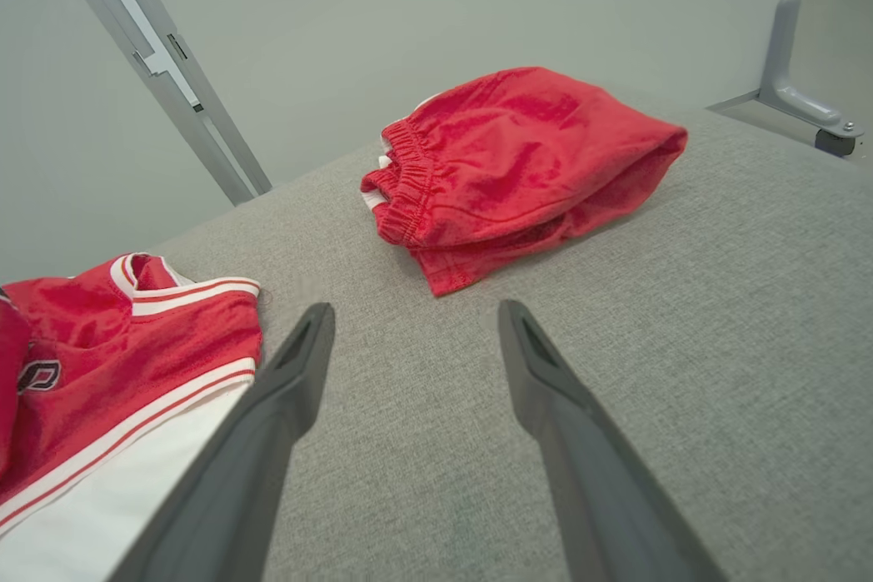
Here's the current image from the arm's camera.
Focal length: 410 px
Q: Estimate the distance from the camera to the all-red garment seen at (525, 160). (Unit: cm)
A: 22.3
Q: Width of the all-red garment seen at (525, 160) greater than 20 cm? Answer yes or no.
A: No.
